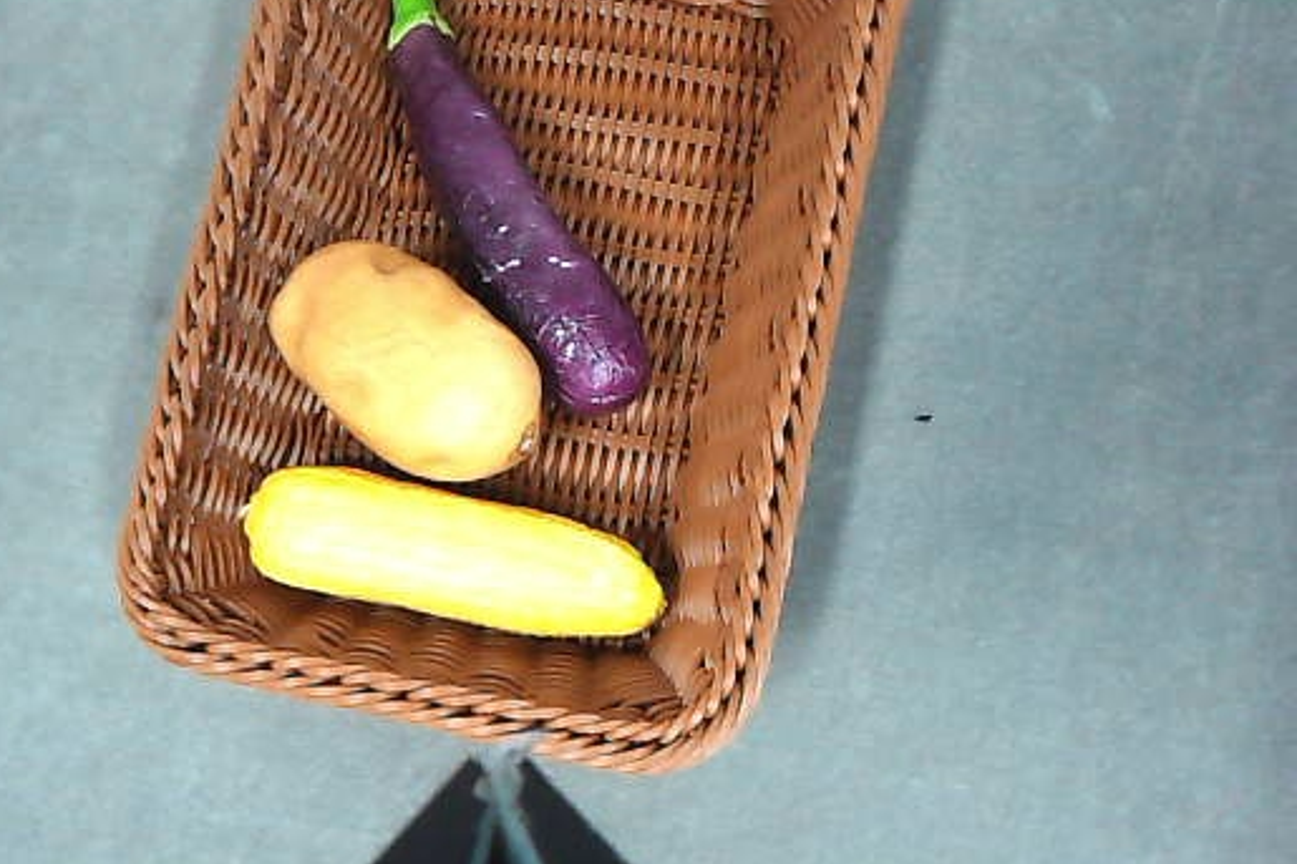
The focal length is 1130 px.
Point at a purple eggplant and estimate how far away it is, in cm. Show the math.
Location: (515, 207)
Endpoints: (453, 232), (534, 181)
Span in the image = √((534 - 453)² + (232 - 181)²) = 96 px
True span ≈ 3.0 cm
Distance from the camera = focal length · true span / span in the image = 1130 · 3.0 / 96 = 35.3 cm
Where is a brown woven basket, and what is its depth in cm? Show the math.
Location: (774, 341)
Endpoints: (192, 248), (825, 380)
Span in the image = √((825 - 192)² + (380 - 248)²) = 647 px
True span ≈ 19.4 cm
Distance from the camera = focal length · true span / span in the image = 1130 · 19.4 / 647 = 33.9 cm
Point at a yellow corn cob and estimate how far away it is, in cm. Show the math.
Location: (454, 555)
Endpoints: (244, 512), (666, 600)
Span in the image = √((666 - 244)² + (600 - 512)²) = 431 px
True span ≈ 13.2 cm
Distance from the camera = focal length · true span / span in the image = 1130 · 13.2 / 431 = 34.6 cm
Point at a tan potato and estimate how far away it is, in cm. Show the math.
Location: (409, 356)
Endpoints: (296, 267), (522, 460)
Span in the image = √((522 - 296)² + (460 - 267)²) = 297 px
True span ≈ 9.0 cm
Distance from the camera = focal length · true span / span in the image = 1130 · 9.0 / 297 = 34.2 cm
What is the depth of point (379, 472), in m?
0.382
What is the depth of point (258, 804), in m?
0.389
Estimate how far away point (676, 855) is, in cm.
37.2
